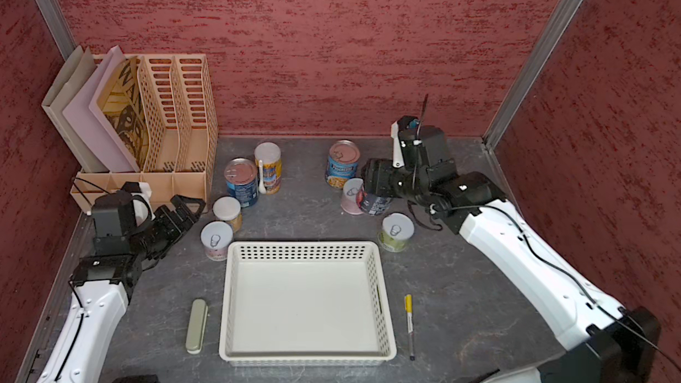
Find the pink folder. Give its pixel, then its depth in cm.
(86, 113), 88.1 cm
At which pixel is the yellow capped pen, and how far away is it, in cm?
(409, 298), 89.9 cm
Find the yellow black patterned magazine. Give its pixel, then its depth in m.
(124, 101), 1.019 m
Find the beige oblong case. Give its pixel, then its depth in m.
(199, 309), 0.857 m
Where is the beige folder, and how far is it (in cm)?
(80, 66), 95.7 cm
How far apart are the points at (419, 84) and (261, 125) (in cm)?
47.5
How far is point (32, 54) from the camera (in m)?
0.90
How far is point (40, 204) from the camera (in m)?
0.92
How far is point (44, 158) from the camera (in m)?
0.94
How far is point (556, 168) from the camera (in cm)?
98.6
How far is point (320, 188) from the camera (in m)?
1.12
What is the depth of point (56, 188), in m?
0.99
